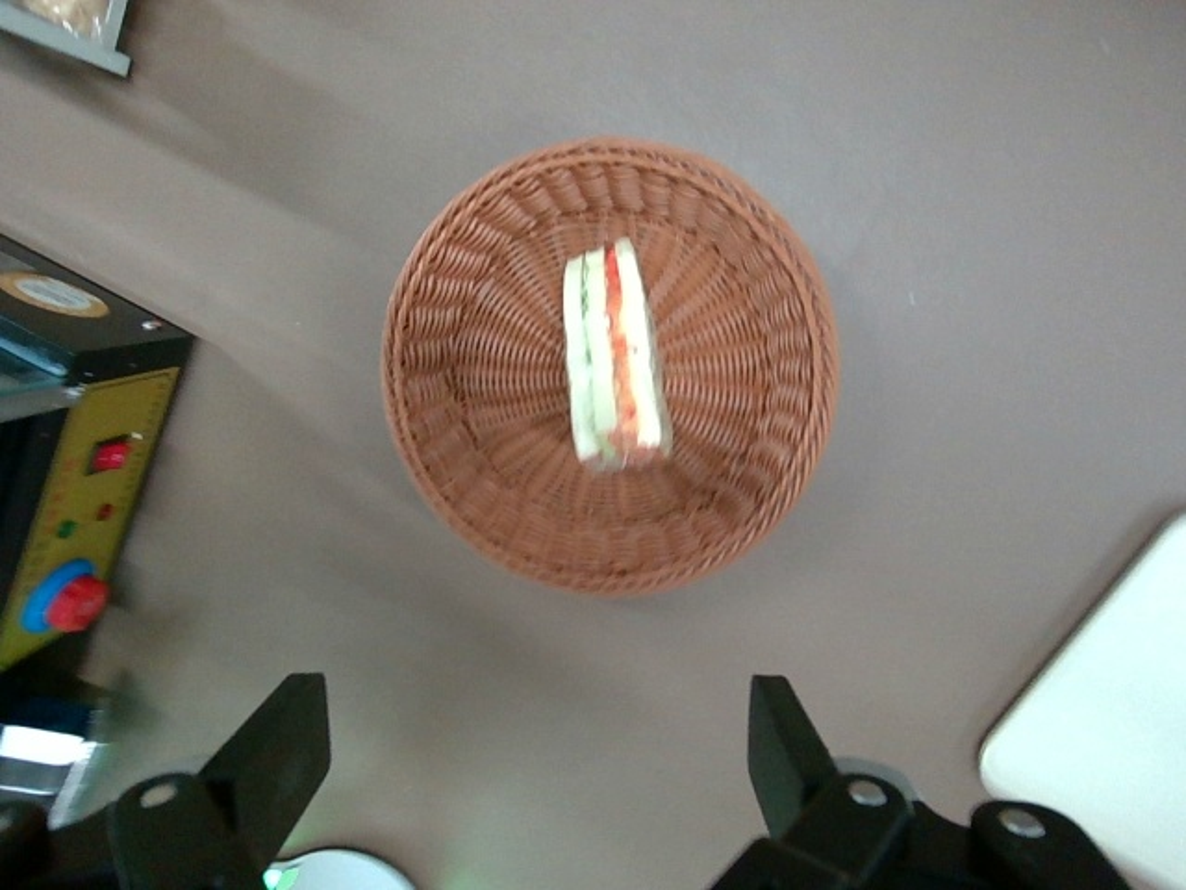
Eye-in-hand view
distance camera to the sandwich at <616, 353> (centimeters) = 41
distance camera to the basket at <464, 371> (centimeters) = 51
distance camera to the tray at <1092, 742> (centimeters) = 55
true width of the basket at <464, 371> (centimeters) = 29
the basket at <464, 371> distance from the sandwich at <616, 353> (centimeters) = 14
